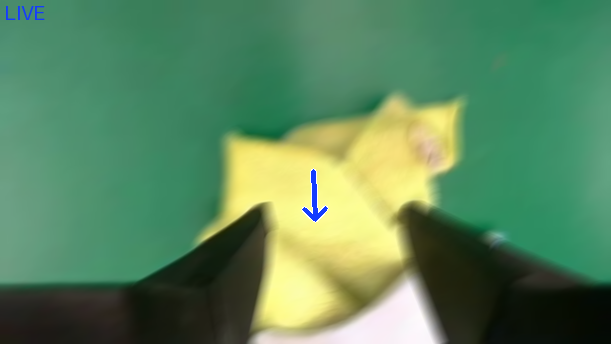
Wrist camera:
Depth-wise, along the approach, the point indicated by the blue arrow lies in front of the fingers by 2.3 inches.
